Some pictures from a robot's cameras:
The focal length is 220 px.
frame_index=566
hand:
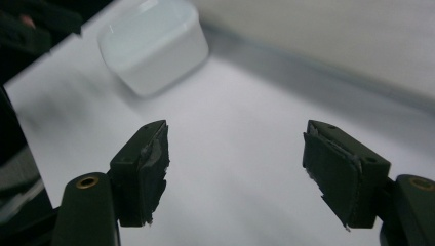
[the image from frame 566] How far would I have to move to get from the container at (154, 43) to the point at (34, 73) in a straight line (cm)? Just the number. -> 33.8
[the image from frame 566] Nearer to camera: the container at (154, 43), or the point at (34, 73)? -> container at (154, 43)
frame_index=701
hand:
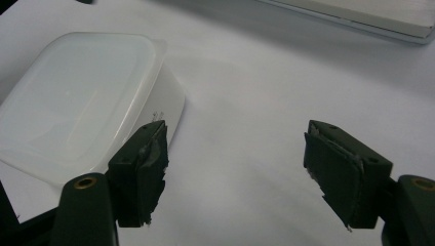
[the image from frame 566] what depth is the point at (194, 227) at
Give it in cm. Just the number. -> 19.6
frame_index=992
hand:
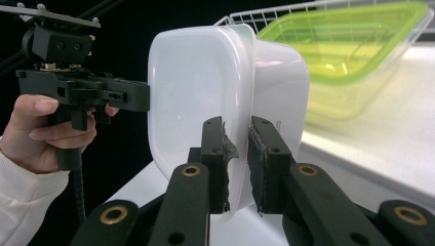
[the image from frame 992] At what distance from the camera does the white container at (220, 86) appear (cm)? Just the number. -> 11.8
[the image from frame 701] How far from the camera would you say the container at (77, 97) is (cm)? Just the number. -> 15.4
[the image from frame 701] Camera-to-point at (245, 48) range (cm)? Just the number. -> 21.2
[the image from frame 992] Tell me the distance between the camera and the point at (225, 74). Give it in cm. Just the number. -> 11.0
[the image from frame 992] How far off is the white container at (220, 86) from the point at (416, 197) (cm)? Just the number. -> 13.3
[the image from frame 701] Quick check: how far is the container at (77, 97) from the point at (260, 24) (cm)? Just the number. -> 17.3
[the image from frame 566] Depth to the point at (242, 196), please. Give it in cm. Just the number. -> 19.7
